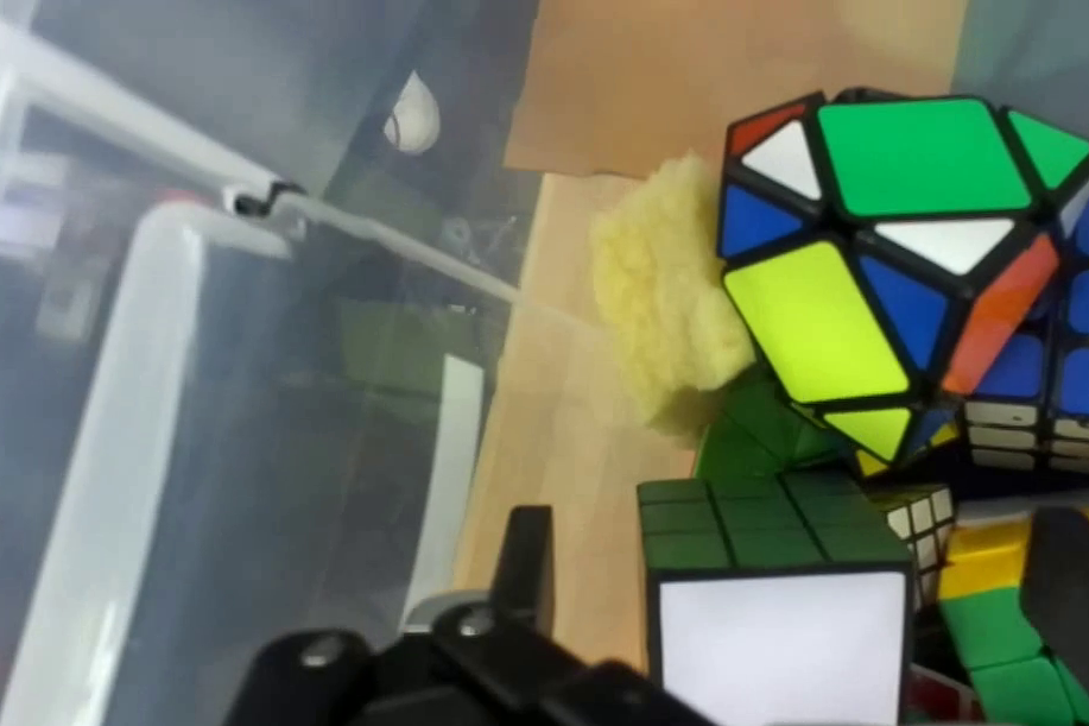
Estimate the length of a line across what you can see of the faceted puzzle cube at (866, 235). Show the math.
True size ≈ 6.8 cm
Edge pixels: (774, 370), (962, 97)
Apparent size = √((962 − 774)² + (370 − 97)²) = 331 px
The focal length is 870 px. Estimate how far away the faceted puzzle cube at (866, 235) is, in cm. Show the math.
Depth = focal length × true size ÷ apparent size = 870 × 6.8 ÷ 331 = 17.9 cm
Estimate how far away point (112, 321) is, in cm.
11.2
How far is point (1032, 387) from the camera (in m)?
0.199
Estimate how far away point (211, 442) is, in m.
0.118
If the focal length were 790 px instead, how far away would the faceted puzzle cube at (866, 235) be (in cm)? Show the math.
Depth = focal length × true size ÷ apparent size = 790 × 6.8 ÷ 331 = 16.2 cm
